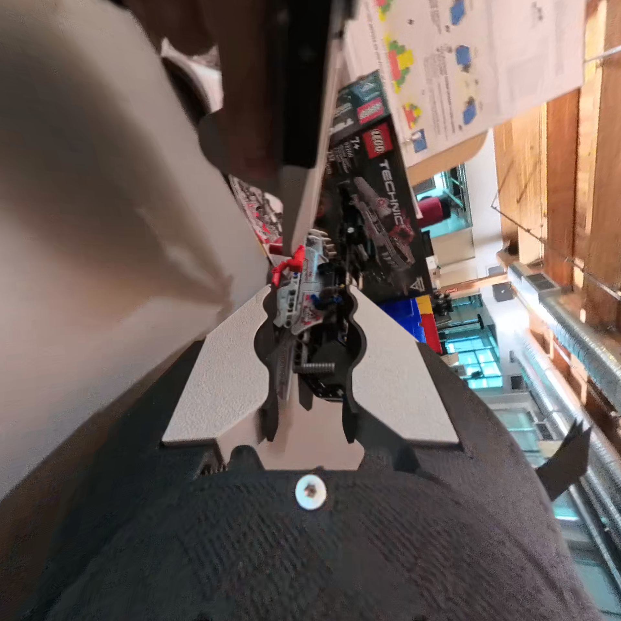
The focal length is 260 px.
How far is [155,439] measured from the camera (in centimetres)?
6.2

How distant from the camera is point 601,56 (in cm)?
257.8

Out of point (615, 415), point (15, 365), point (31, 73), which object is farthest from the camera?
point (615, 415)

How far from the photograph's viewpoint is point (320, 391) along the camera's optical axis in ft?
0.618

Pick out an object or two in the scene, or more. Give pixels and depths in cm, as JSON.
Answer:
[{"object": "dark box", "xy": [379, 215], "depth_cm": 37.5}, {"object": "red square logo", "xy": [378, 140], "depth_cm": 32.4}, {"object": "white sheet", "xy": [470, 67], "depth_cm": 41.4}]

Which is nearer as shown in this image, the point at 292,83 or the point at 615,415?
the point at 292,83

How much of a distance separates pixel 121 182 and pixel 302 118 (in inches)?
4.05

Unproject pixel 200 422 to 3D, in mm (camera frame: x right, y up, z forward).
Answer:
(-28, -28, 66)

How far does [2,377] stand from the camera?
8.4 cm

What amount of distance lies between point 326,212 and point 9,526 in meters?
0.392

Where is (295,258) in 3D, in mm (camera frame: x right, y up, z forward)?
(-10, 33, 166)

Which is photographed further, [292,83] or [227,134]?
[227,134]

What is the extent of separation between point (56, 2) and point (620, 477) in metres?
6.755

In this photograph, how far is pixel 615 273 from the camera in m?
3.792

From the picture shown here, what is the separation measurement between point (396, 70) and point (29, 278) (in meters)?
0.519

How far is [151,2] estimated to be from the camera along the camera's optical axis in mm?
94

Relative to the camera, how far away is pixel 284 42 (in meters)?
0.080

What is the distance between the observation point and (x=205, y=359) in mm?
84
